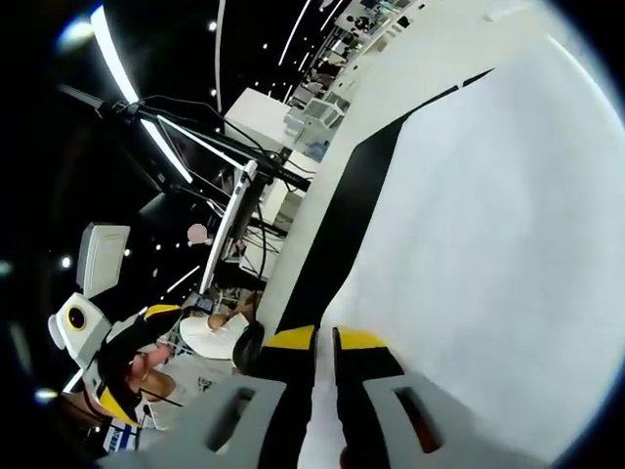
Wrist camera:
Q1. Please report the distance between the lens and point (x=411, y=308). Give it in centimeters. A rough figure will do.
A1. Approx. 7 centimeters

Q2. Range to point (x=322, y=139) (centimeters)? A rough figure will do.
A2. Approx. 335 centimeters

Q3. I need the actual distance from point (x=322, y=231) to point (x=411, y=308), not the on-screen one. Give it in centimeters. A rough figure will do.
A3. Approx. 15 centimeters

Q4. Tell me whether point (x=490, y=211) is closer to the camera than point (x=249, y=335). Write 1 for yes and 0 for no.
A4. 1

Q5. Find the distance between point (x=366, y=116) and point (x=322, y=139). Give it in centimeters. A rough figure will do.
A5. Approx. 347 centimeters

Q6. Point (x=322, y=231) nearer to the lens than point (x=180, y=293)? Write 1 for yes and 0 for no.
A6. 1

